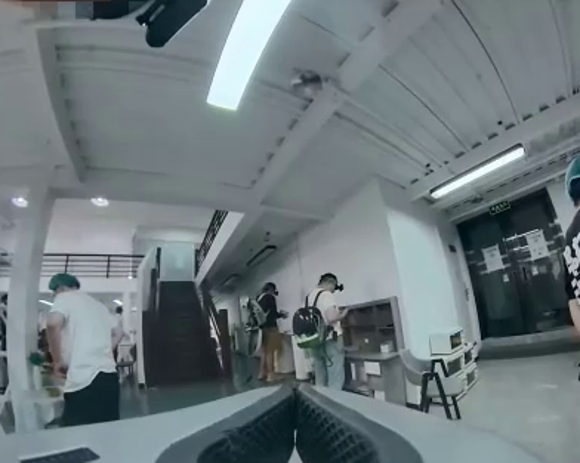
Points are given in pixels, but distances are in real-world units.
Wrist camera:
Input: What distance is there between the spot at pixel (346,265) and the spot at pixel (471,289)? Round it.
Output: 10 feet or so.
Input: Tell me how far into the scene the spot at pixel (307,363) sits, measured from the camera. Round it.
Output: It's 10 feet away.
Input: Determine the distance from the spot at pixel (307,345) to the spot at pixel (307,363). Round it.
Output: I'd say 4 feet.
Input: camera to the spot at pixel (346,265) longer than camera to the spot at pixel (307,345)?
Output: Yes
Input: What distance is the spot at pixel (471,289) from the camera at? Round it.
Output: The spot at pixel (471,289) sits about 12 feet away.
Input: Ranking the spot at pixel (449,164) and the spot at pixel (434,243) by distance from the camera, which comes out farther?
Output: The spot at pixel (434,243) is more distant.
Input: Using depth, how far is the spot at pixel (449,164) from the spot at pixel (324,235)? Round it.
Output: The distance is about 7 feet.
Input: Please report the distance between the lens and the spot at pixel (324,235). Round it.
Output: 12 feet from the camera.
